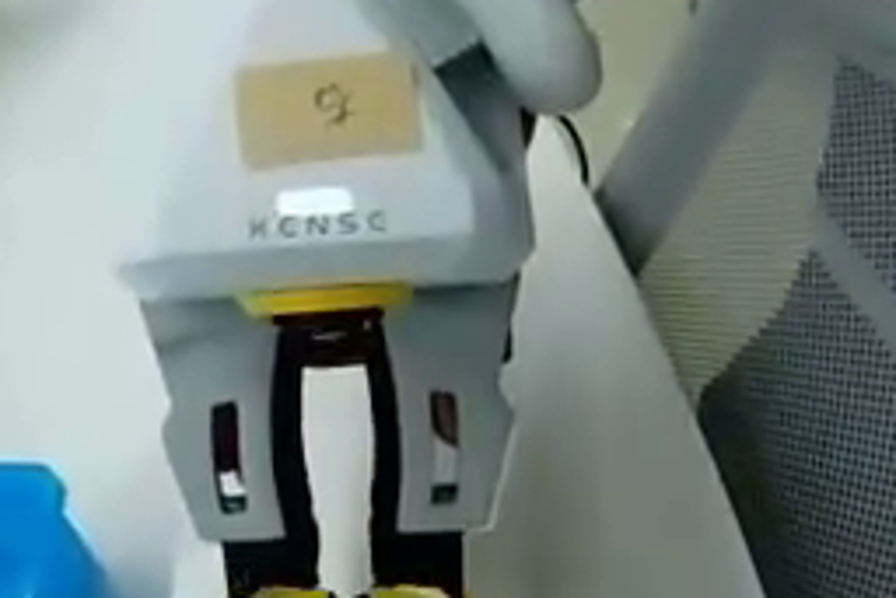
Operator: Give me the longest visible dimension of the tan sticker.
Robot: That's around 1.0 in.
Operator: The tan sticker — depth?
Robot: I'd say 3.9 in.
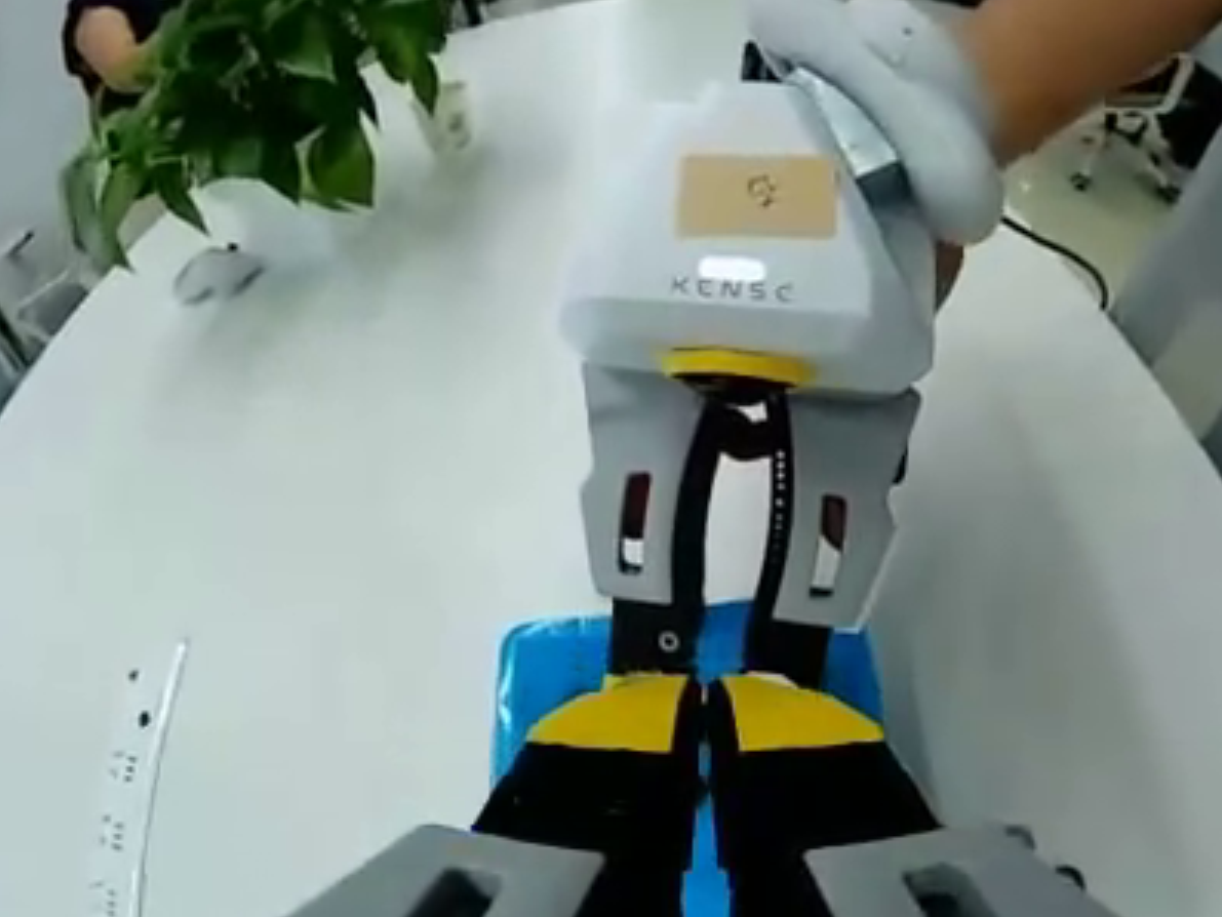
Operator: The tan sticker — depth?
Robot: I'd say 3.9 in.
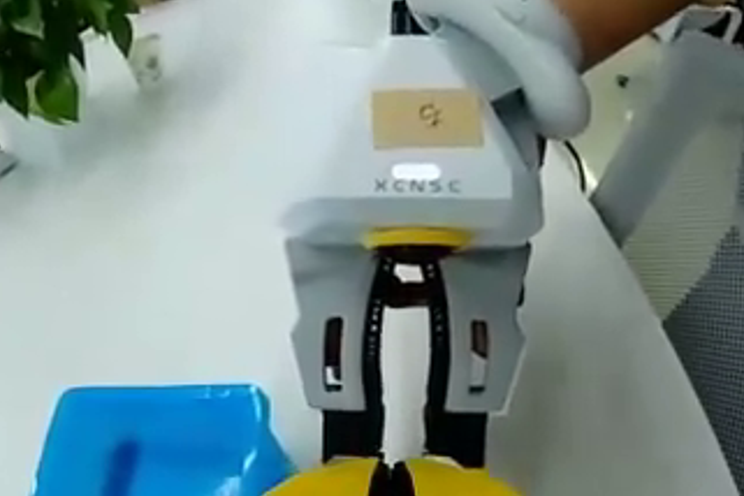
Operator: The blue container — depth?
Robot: I'd say 9.0 in.
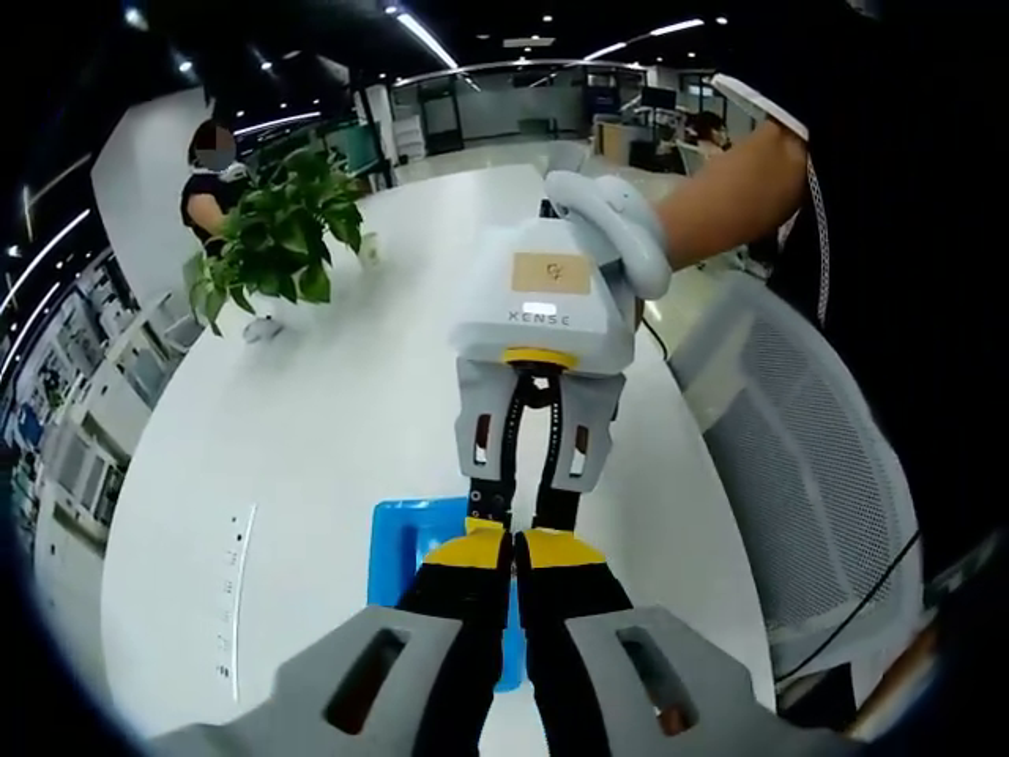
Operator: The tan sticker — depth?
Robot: I'd say 4.0 in.
